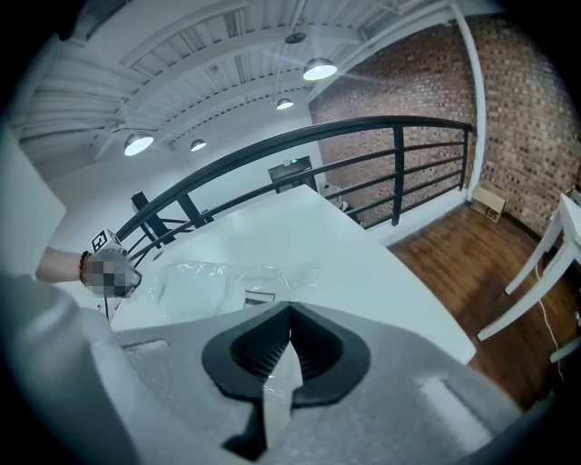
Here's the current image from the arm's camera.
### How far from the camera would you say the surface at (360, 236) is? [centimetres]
21.7 cm

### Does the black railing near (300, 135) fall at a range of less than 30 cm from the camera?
No

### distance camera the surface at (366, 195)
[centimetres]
368.9 cm

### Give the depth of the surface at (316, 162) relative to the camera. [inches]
219.6 in

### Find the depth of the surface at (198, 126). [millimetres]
3538 mm

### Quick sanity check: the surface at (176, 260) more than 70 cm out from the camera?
No

